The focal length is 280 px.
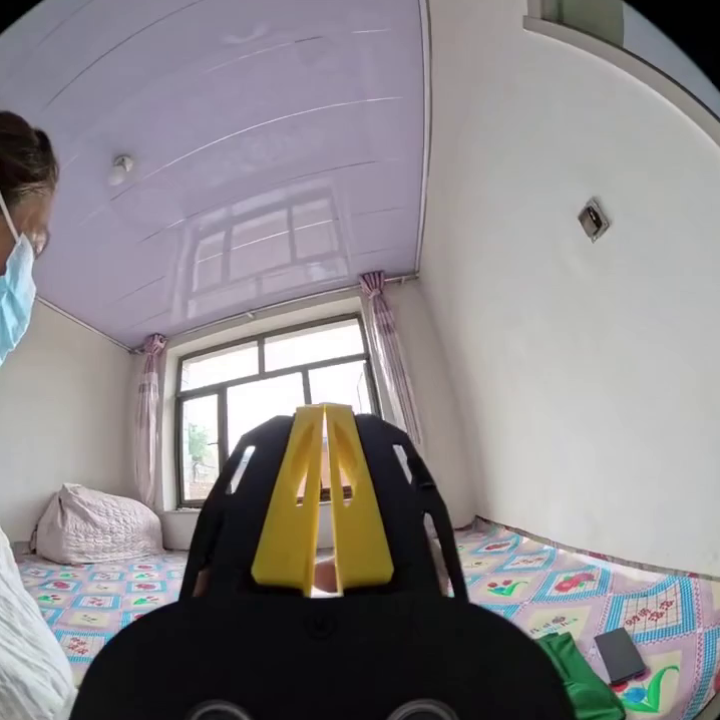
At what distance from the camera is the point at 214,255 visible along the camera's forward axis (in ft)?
8.240

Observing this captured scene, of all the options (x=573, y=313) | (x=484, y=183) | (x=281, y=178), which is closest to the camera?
(x=573, y=313)

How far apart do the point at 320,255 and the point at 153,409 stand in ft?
8.987

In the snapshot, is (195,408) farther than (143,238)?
Yes

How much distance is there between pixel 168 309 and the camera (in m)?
2.980

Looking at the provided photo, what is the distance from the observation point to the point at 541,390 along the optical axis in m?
1.360

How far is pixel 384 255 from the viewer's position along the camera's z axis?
9.946 ft

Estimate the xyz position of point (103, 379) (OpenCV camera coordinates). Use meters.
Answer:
(-3.350, 0.109, 2.790)

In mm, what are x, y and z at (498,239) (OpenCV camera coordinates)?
(805, -715, 1506)

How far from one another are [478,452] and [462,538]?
0.741m

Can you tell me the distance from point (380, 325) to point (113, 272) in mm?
2899

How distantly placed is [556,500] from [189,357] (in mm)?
4242

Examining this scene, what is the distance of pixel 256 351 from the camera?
138.74 inches

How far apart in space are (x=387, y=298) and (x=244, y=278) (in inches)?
63.89

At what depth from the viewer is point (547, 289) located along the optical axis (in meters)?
1.197

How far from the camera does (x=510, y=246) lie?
4.628ft

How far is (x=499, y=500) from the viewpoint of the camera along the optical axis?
1.866 metres

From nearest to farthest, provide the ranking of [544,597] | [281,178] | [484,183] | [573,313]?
[544,597] < [573,313] < [484,183] < [281,178]

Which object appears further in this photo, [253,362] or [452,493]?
[253,362]

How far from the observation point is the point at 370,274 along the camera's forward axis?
10.731ft

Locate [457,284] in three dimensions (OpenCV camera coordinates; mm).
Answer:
(803, -634, 2274)

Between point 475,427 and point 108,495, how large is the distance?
3.674 meters

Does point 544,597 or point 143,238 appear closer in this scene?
point 544,597
